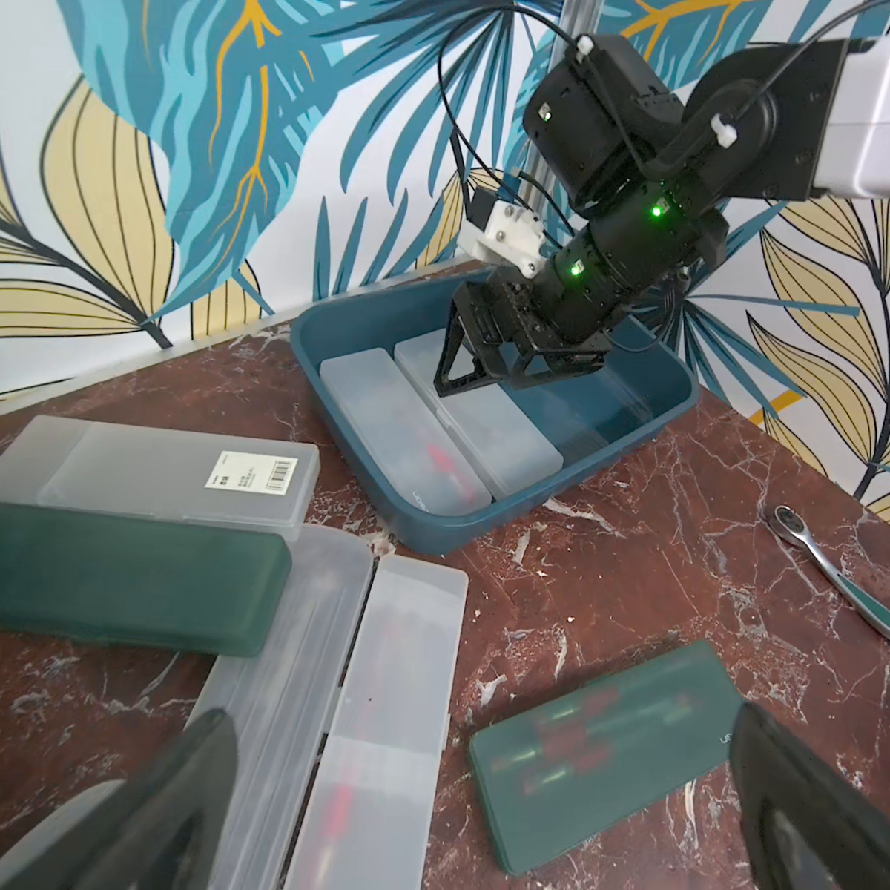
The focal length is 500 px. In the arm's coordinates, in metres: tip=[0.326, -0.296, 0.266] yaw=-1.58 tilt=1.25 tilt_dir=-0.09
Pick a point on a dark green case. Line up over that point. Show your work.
Dark green case: at (84, 576)
Where the gripper would land: (377, 874)
Offset right in the picture ~ -0.197 m
Offset up in the picture ~ 0.127 m
Picture right, in the arm's axes = (cos(yaw), sin(yaw)) = (cos(-1.58), sin(-1.58)) = (-0.009, -1.000)
Picture up, in the arm's axes = (-sin(yaw), cos(yaw)) = (1.000, -0.009)
Move = offset right * picture right + offset up * picture up = -0.197 * (-0.009, -1.000) + 0.127 * (1.000, -0.009) = (0.129, 0.196) m
Goal = tip + move = (0.326, -0.296) + (0.129, 0.196) = (0.455, -0.100) m
Distance to move = sqrt(0.129**2 + 0.196**2) = 0.235 m
Lined up to begin with (within 0.02 m)? 0.235 >= 0.02, so no
